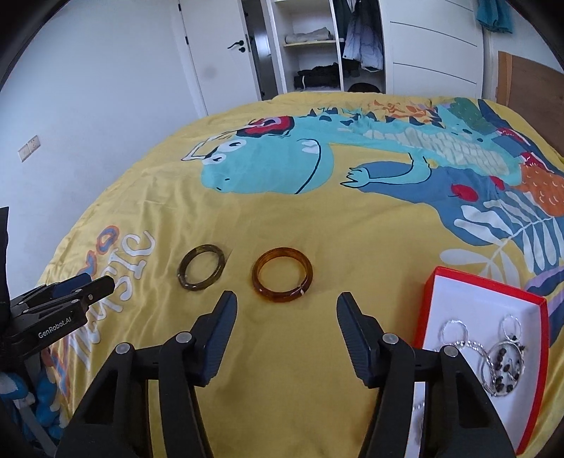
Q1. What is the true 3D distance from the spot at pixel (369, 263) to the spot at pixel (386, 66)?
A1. Around 136.0 centimeters

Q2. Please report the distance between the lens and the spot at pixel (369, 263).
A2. Around 25.3 centimeters

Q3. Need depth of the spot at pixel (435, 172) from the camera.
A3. Around 35.3 centimeters

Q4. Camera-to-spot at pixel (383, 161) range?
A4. Around 39.7 centimeters

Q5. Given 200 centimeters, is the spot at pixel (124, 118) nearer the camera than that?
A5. Yes

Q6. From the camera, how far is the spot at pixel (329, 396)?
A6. Around 16.2 centimeters

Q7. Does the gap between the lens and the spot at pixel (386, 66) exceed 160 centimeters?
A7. No

